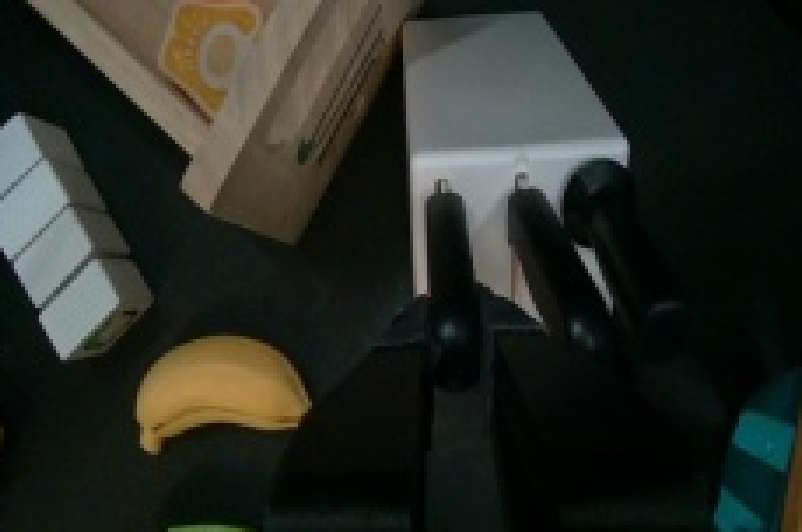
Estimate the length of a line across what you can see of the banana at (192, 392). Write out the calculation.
Physical size ≈ 8.1 cm
Edges: (137, 403), (295, 373)
Size in pixels = √((295 - 137)² + (403 - 373)²) = 161 px
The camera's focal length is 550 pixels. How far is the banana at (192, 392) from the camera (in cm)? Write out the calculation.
Depth = focal length · physical size / size in pixels = 550 · 8.1 / 161 = 27.7 cm
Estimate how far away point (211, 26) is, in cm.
27.9
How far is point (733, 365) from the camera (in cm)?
30.3
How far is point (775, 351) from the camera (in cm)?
30.3
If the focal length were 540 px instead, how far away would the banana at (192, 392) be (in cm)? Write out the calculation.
Depth = focal length · physical size / size in pixels = 540 · 8.1 / 161 = 27.2 cm
